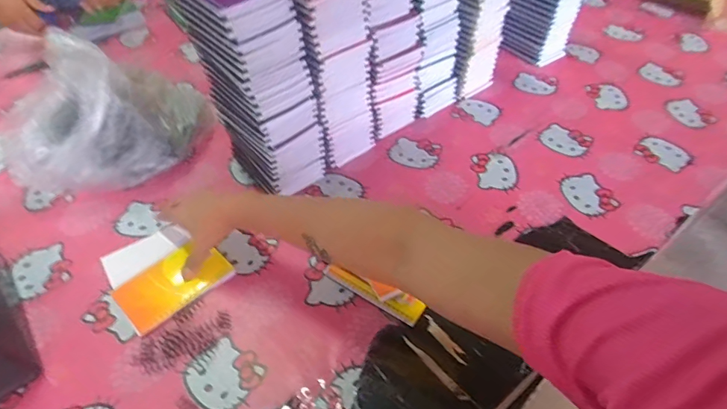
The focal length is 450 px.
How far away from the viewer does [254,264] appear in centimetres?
61.2

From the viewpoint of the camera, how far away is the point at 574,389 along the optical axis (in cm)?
29.1

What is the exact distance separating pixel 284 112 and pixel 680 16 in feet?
4.064

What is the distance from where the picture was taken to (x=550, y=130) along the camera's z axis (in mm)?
818

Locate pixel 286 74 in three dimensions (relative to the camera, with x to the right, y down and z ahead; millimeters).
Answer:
(-97, -164, 567)

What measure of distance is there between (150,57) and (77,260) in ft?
1.760

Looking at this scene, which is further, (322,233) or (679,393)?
(322,233)

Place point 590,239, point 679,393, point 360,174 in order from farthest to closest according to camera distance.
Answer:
point 360,174 → point 590,239 → point 679,393

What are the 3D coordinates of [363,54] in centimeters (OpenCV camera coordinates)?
(0.0, -21.1, 63.5)

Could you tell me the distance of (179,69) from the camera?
92.8 cm

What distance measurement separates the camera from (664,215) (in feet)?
2.282

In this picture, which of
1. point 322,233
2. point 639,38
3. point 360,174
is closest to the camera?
point 322,233

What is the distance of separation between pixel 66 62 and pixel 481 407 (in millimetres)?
692

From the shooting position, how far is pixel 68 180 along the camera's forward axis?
26.46 inches

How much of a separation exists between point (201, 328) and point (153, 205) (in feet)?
0.765

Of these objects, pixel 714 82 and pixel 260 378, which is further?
pixel 714 82

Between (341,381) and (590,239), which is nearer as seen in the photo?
(341,381)

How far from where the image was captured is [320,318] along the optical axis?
560mm

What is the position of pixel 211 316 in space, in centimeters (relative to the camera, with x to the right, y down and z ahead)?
(-18.7, 13.8, 55.7)

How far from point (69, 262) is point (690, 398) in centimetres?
68.4

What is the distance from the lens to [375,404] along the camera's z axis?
0.493m

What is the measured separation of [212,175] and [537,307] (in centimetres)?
57.4

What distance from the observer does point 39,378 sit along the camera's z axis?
510 mm
